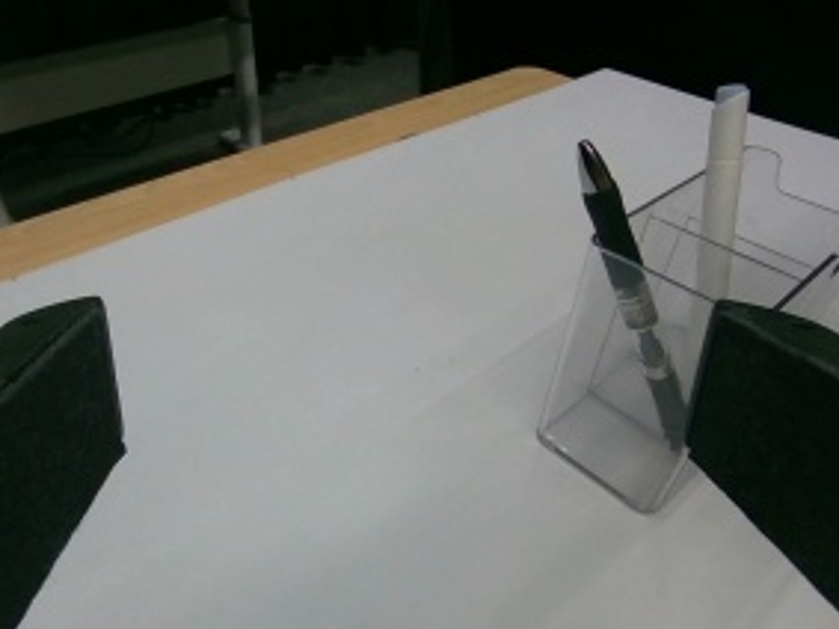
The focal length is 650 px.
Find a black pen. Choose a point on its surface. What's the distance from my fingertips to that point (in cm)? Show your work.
Where the fingertips would meet: pixel (412, 367), depth: about 11.2 cm
Black pen: pixel (603, 197), depth: about 21.3 cm
Forward = object depth - fingertip depth = 21.3 - 11.2 = 10.1 cm
Right of the fingertips: about 7.2 cm
Down from the fingertips: about -5.5 cm
Distance = sqrt(forward^2 + right^2 + down^2) = sqrt(10.1^2 + 7.2^2 + (-5.5)^2) = 13.6 cm
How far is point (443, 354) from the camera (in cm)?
33.4
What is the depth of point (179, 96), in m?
2.281
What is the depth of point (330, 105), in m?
2.325
